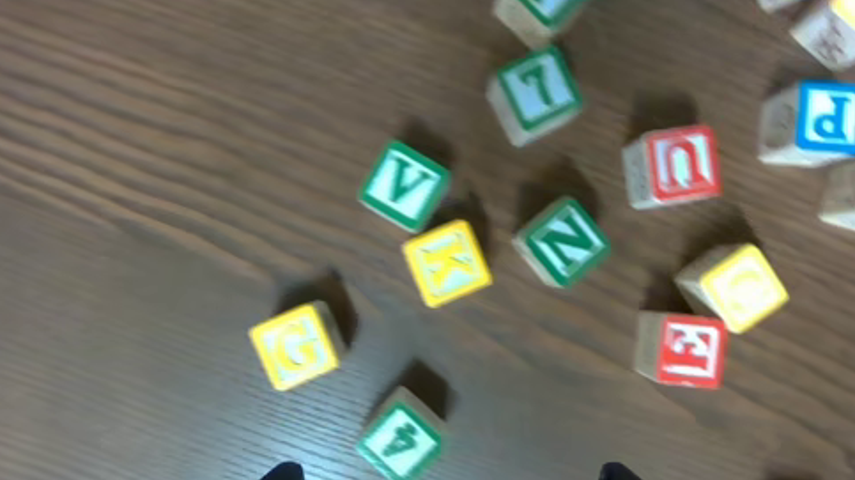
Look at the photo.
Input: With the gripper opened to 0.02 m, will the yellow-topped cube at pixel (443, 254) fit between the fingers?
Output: No
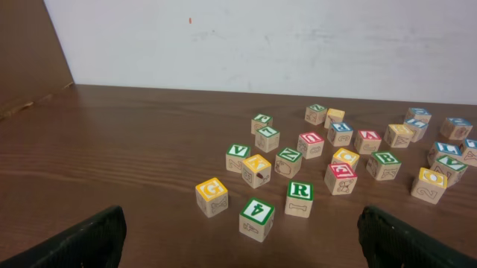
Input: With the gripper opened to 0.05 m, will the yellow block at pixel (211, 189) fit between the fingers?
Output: Yes
